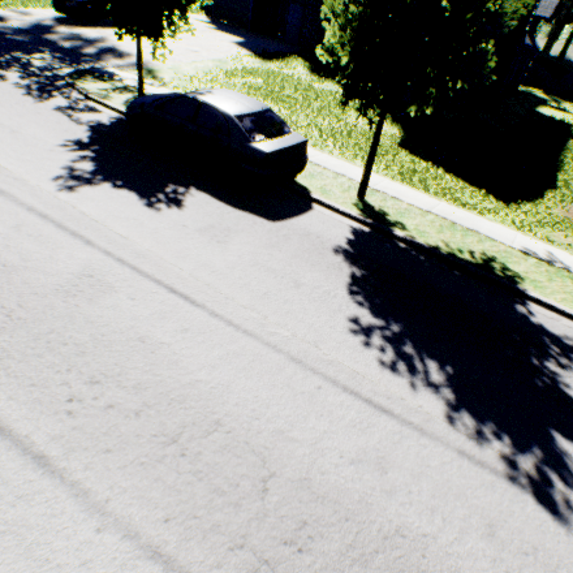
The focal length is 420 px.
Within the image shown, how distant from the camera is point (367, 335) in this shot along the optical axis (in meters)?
6.37

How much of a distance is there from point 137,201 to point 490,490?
7.83 metres

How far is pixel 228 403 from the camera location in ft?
16.3

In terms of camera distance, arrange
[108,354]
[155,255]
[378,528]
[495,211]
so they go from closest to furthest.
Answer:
1. [378,528]
2. [108,354]
3. [155,255]
4. [495,211]

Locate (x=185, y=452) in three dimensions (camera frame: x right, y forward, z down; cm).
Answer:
(-101, 441, 172)

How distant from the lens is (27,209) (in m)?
7.80

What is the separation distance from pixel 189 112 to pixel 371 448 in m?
8.58

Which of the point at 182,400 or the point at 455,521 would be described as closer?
the point at 455,521

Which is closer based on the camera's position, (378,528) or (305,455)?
(378,528)

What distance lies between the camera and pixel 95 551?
3.60 m

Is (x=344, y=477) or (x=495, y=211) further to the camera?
(x=495, y=211)

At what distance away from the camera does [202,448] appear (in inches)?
176

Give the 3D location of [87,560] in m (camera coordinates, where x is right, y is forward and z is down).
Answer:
(-1.59, 3.54, 2.23)

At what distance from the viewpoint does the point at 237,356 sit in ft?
18.4

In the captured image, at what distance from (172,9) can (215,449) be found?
11.9 metres

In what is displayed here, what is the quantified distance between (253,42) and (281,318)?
23.7 meters

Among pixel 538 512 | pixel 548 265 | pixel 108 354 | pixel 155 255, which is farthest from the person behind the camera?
pixel 548 265

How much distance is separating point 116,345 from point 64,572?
2.55 m

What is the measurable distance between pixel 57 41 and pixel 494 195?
62.7ft

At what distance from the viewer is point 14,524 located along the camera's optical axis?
3714 millimetres

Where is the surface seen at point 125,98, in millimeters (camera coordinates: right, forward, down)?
(-4972, 13988, -5930)

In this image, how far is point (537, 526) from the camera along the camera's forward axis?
13.6 ft

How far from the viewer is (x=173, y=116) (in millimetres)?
10310
